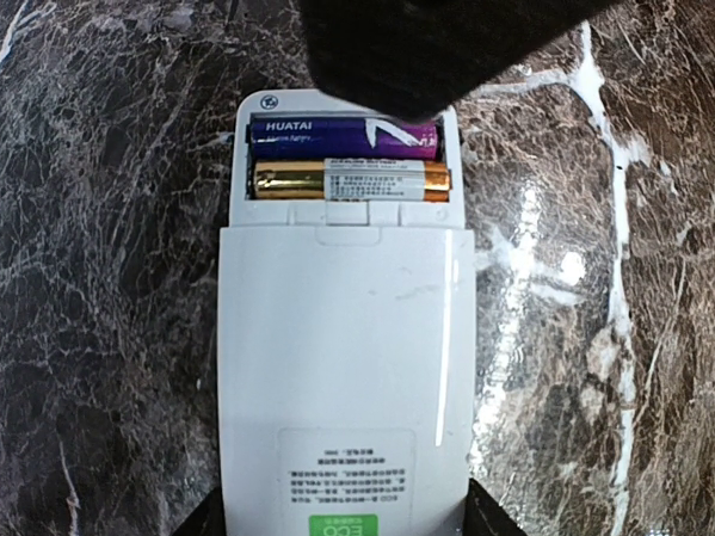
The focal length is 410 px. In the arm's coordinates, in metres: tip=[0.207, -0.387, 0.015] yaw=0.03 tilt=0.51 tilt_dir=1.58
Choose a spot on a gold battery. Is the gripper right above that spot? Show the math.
Gold battery: at (279, 179)
Where the gripper would land: (344, 505)
Offset right in the picture ≈ -0.014 m
Offset up in the picture ≈ 0.077 m
Picture right, in the arm's axes = (cos(yaw), sin(yaw)) = (cos(0.03), sin(0.03)) = (1.000, 0.030)
Picture up, in the arm's axes = (-sin(yaw), cos(yaw)) = (-0.030, 1.000)
Move = offset right × picture right + offset up × picture up = -0.014 × (1.000, 0.030) + 0.077 × (-0.030, 1.000) = (-0.016, 0.077) m
Goal = tip + move = (0.207, -0.387) + (-0.016, 0.077) = (0.191, -0.310) m
Distance to move = √((-0.016)² + 0.077²) = 0.079 m
Lined up (within 0.02 m)? 0.079 ≥ 0.02, so no
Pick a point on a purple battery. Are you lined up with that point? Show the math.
Purple battery: at (277, 137)
Where the gripper would land: (344, 505)
Offset right in the picture ≈ -0.014 m
Offset up in the picture ≈ 0.087 m
Picture right, in the arm's axes = (cos(yaw), sin(yaw)) = (cos(0.03), sin(0.03)) = (1.000, 0.030)
Picture up, in the arm's axes = (-sin(yaw), cos(yaw)) = (-0.030, 1.000)
Move = offset right × picture right + offset up × picture up = -0.014 × (1.000, 0.030) + 0.087 × (-0.030, 1.000) = (-0.017, 0.087) m
Goal = tip + move = (0.207, -0.387) + (-0.017, 0.087) = (0.190, -0.300) m
Distance to move = √((-0.017)² + 0.087²) = 0.089 m
Lined up (within 0.02 m)? 0.089 ≥ 0.02, so no
